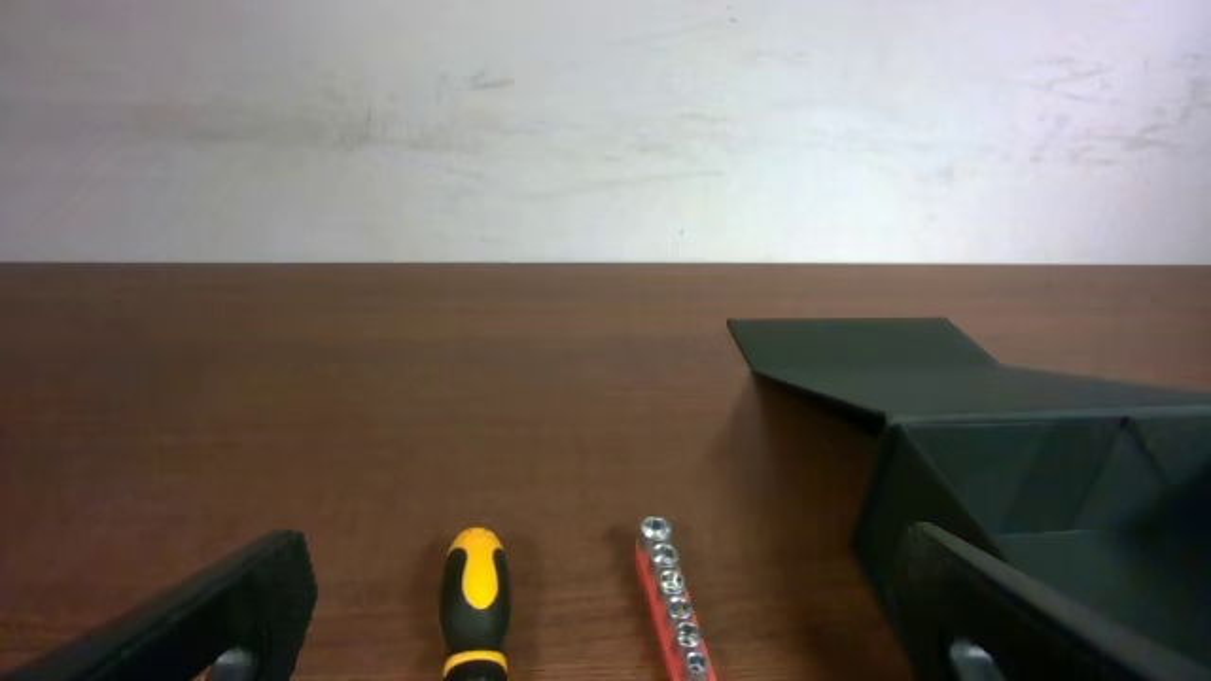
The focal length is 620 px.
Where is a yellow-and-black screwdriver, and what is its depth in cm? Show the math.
Pixel: (477, 570)
Opposite edges: (439, 604), (509, 604)
Size in the image = 509 - 439 = 70 px
Actual size ≈ 2.9 cm
Distance from the camera = focal length · actual size / size in the image = 620 · 2.9 / 70 = 25.7 cm
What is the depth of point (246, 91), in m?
0.527
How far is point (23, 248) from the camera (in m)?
0.571
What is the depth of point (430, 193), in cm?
59.1
